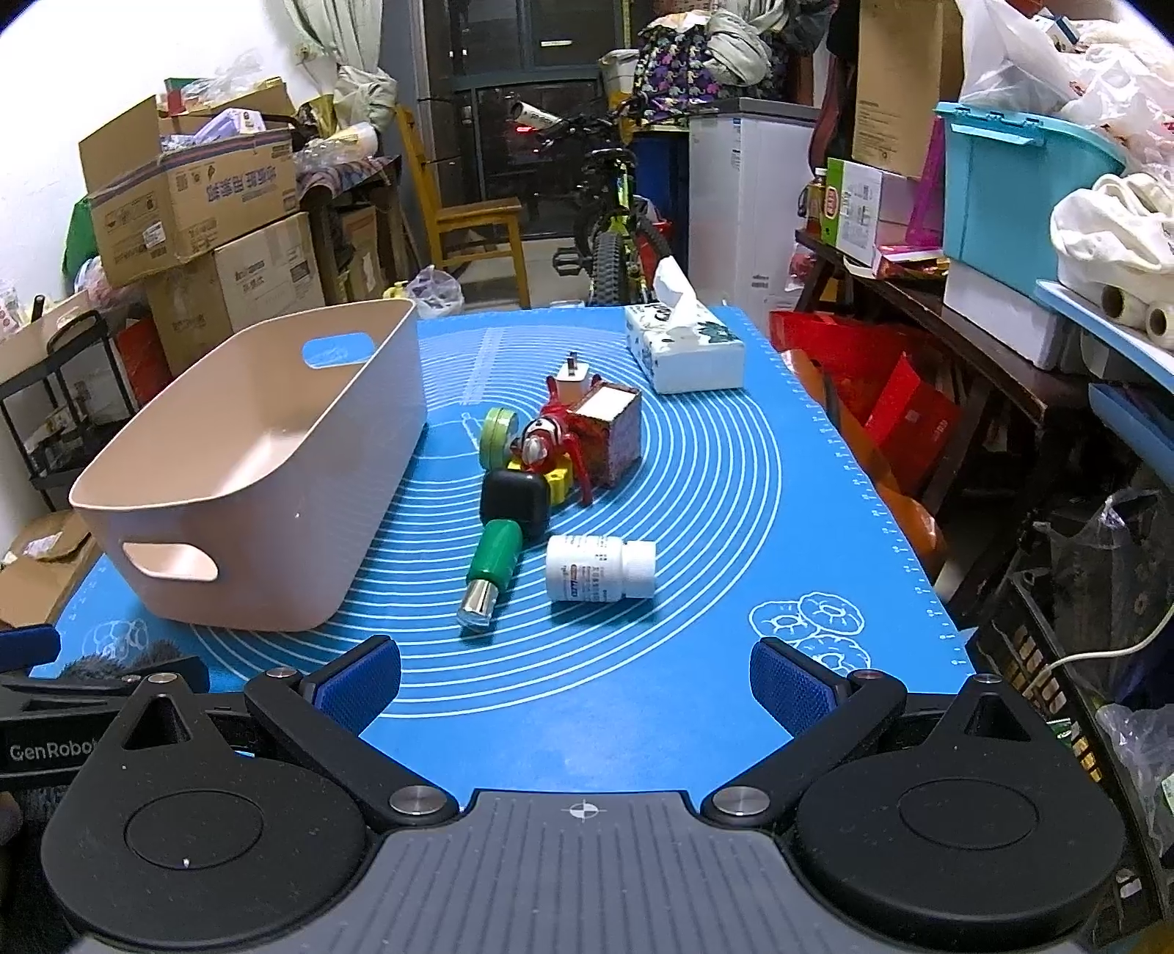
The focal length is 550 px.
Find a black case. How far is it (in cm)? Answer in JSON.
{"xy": [516, 501], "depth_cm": 35.6}
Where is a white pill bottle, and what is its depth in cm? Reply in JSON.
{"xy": [600, 567], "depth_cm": 30.1}
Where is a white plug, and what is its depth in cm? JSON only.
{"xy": [569, 382], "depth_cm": 45.5}
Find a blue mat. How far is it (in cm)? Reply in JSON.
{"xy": [705, 529], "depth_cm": 37.0}
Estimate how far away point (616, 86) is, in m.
2.143
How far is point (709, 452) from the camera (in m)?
0.444
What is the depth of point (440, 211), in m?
2.019
